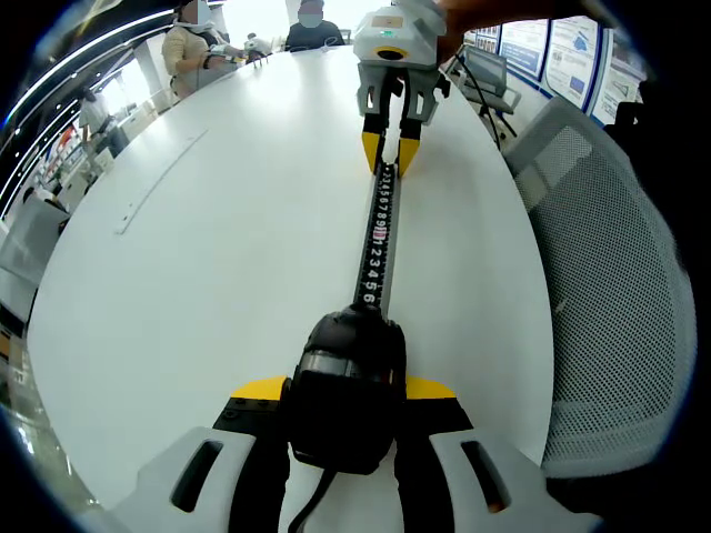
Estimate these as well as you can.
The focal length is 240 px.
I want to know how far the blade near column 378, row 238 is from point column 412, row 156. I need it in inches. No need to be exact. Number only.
4
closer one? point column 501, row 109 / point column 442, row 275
point column 442, row 275
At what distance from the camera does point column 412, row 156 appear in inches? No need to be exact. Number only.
9
